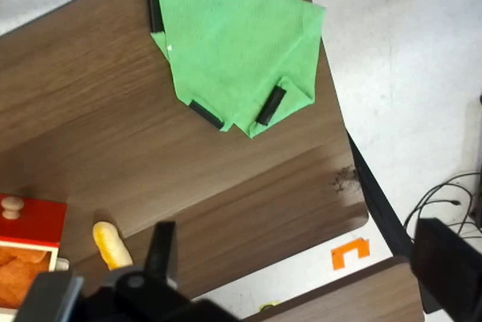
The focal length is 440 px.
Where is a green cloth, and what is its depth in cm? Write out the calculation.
Location: (241, 44)
Edge pixels: (159, 47), (316, 64)
Span in the image = √((316 − 159)² + (64 − 47)²) = 158 px
True span ≈ 17.3 cm
Depth = focal length × true span / span in the image = 440 × 17.3 / 158 = 48.2 cm
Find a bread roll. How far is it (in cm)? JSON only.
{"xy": [113, 247], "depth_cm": 56.7}
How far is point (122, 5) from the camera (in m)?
0.44
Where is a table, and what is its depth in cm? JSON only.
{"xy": [69, 152], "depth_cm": 51.3}
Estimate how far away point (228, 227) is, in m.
0.62
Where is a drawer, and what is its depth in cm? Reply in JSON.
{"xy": [3, 227], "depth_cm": 46.9}
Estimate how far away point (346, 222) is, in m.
0.65
